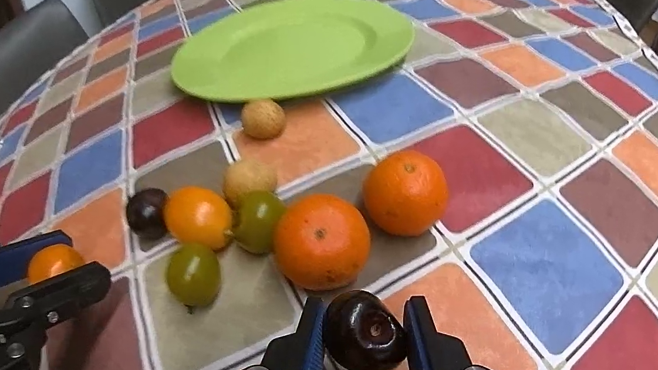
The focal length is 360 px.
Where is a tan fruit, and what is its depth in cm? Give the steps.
Location: (263, 118)
Opposite edges: (263, 99), (263, 139)
Size in pixels = 139 - 99 = 40 px
Actual size ≈ 2.5 cm
Depth = focal length · actual size / size in pixels = 360 · 2.5 / 40 = 22.5 cm
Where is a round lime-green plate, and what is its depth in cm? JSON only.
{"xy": [293, 47], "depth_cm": 30.7}
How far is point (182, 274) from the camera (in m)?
0.140
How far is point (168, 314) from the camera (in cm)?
14.9
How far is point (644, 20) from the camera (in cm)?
40.9
